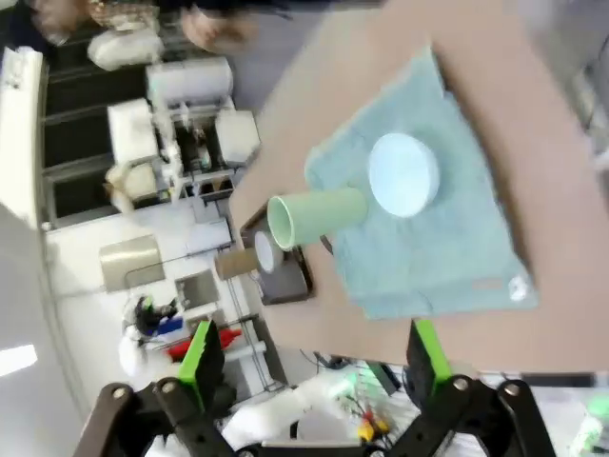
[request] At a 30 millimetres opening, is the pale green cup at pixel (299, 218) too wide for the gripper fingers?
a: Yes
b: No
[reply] a: Yes
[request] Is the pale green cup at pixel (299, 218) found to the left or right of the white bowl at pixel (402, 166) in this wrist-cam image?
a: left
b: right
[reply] a: left
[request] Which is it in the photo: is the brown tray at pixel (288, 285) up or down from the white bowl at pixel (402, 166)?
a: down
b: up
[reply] a: down
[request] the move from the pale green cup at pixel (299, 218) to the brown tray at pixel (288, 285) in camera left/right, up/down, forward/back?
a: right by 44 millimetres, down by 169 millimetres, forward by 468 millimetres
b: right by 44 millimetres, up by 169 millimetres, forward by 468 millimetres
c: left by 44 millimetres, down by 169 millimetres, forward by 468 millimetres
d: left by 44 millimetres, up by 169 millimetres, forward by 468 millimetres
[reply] c: left by 44 millimetres, down by 169 millimetres, forward by 468 millimetres
